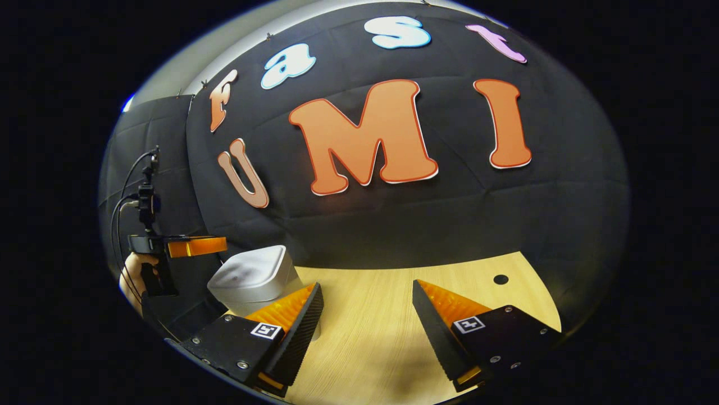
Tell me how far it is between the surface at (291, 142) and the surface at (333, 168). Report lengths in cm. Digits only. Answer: 17.7
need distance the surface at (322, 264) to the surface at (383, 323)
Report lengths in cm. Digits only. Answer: 39.7
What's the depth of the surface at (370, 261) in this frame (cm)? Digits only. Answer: 68.8
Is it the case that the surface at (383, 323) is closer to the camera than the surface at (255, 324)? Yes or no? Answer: no
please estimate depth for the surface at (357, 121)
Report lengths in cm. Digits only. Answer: 45.1
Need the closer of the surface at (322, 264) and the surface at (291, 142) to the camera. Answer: surface at (291, 142)
